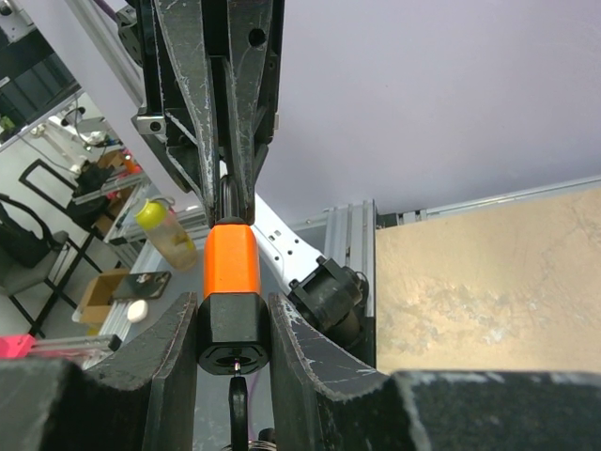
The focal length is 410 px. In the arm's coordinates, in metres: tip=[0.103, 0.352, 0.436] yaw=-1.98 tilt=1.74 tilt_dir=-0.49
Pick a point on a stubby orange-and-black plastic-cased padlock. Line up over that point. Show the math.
Stubby orange-and-black plastic-cased padlock: at (232, 310)
Spot straight below the gripper: (236, 303)
Gap right in the picture ≈ 0.007 m
Gap up in the picture ≈ -0.020 m
Picture right, in the arm's axes = (cos(yaw), sin(yaw)) = (cos(-1.98), sin(-1.98)) = (-0.398, -0.917)
Picture up, in the arm's axes = (-sin(yaw), cos(yaw)) = (0.917, -0.398)
Move = gap right · picture right + gap up · picture up = 0.007 · (-0.398, -0.917) + (-0.020) · (0.917, -0.398) = (-0.021, 0.002) m
Goal = tip + move = (0.103, 0.352) + (-0.021, 0.002) = (0.082, 0.354) m
Distance to move = √((-0.021)² + 0.002²) = 0.021 m
Lined up before the move (within 0.02 m)? 0.021 ≥ 0.02, so no
